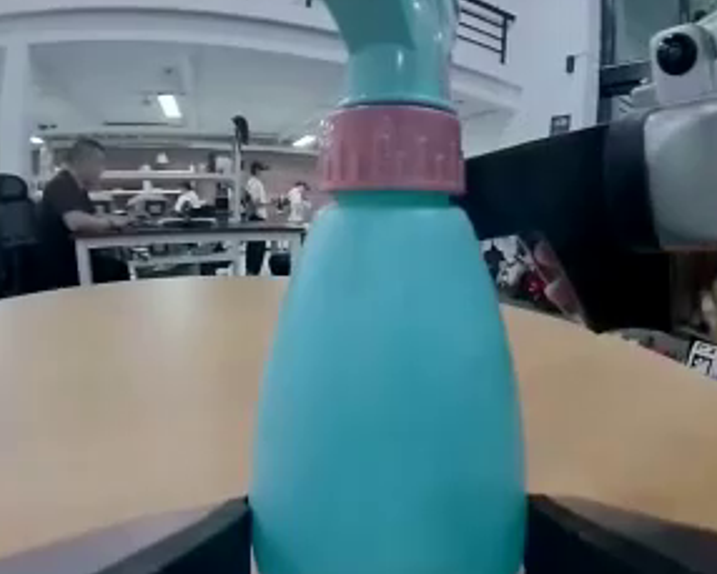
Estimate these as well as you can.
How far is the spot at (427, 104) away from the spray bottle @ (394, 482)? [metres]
Approximately 0.071 m.

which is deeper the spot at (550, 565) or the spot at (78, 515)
The spot at (78, 515).

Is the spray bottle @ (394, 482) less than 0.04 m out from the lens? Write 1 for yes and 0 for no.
0

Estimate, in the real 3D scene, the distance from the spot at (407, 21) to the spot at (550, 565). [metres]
Approximately 0.116 m.

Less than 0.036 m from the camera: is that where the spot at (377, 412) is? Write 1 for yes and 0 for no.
0

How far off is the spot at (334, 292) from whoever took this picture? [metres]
Approximately 0.068 m.

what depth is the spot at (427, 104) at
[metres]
Approximately 0.070 m.

